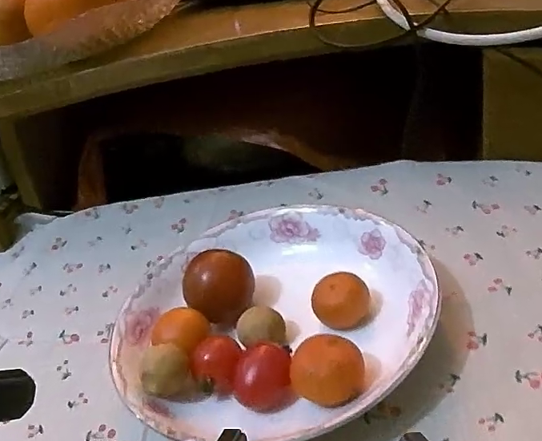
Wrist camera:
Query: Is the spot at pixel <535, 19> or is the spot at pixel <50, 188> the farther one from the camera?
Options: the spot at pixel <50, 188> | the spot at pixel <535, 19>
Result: the spot at pixel <50, 188>
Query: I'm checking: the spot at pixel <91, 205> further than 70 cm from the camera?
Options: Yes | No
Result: No
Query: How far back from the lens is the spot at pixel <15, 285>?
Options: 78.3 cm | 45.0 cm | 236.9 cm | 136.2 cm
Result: 45.0 cm
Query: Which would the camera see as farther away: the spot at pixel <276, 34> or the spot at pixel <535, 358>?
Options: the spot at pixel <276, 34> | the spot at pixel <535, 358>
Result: the spot at pixel <276, 34>
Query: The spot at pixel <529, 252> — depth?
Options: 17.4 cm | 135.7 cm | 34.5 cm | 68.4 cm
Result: 34.5 cm
